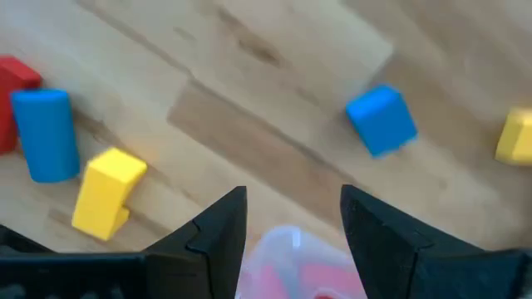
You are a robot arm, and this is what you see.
What's the end-to-end length of the blue cube at x=381, y=119, in centimetres? Answer in a sentence.
Answer:
It measures roughly 4.3 cm.
Do you know how wide the blue cube at x=381, y=119 is, in centimetres? Tell me briefly.
Answer:
Close to 3.0 cm.
Which is closer to where the photo was taken from, the blue cube at x=381, y=119 or the yellow block at x=105, y=191? Answer in a sentence.
Answer:
The blue cube is the nearer one.
What's the camera's distance to the red block at x=12, y=83, in centimetres? Answer in a sentence.
Answer:
The red block at x=12, y=83 sits about 18.0 cm away.
